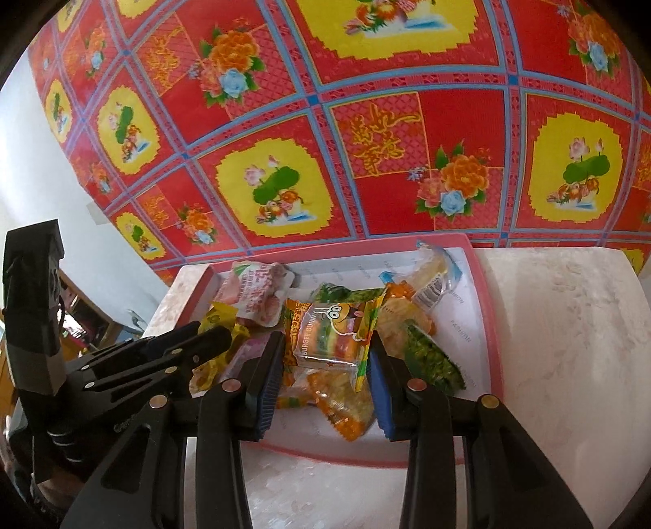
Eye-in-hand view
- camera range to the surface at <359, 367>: 11cm
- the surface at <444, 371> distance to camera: 13cm
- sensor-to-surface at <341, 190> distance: 21cm
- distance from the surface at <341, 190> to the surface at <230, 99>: 13cm
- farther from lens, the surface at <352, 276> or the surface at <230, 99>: The surface at <352, 276>
